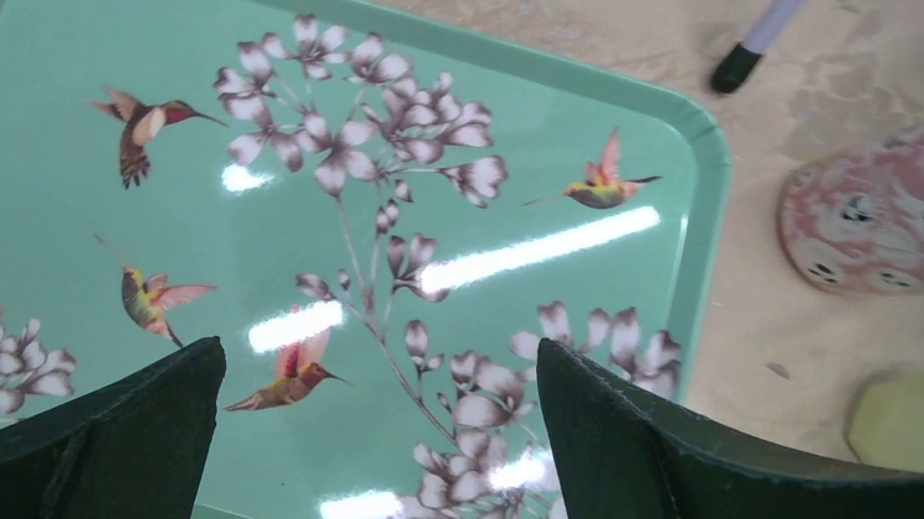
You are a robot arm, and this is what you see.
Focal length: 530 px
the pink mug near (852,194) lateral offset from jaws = Right by 9 inches.
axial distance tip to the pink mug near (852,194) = 5 inches.
